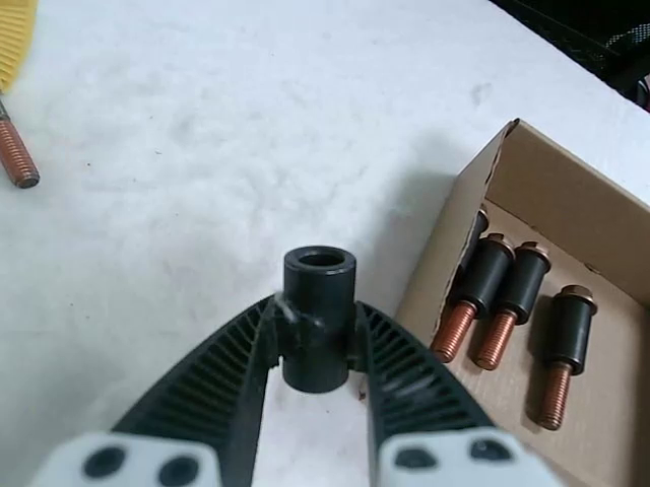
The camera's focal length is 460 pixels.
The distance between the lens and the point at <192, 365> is 101 mm.
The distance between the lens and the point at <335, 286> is 122 mm.
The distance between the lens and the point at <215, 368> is 102 mm.
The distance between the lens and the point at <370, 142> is 246 mm.
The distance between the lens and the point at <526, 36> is 361 mm.
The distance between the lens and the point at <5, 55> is 194 mm.
